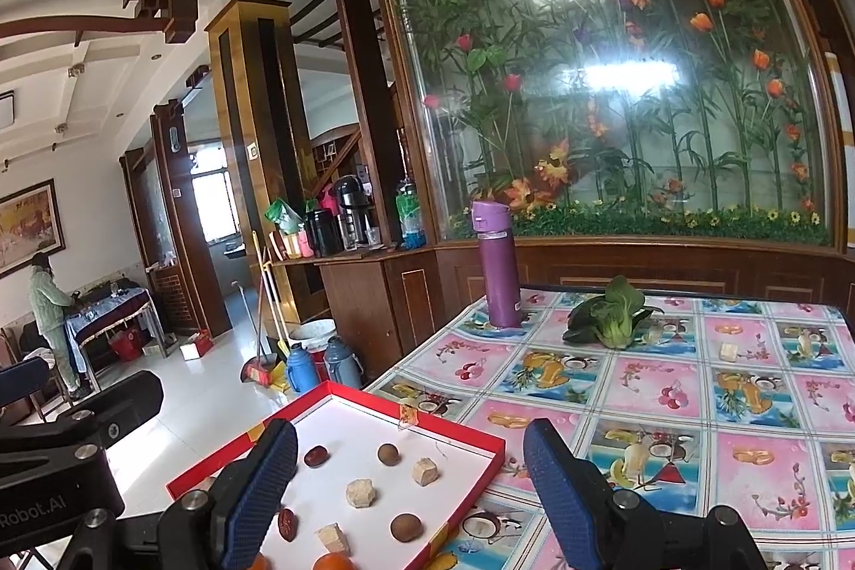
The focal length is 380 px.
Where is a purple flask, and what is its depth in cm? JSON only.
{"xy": [491, 218], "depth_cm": 60.0}
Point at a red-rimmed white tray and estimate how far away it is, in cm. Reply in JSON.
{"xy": [351, 423], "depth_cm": 44.8}
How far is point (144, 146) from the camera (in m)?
3.559
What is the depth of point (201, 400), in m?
2.232
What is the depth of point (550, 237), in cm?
136.3
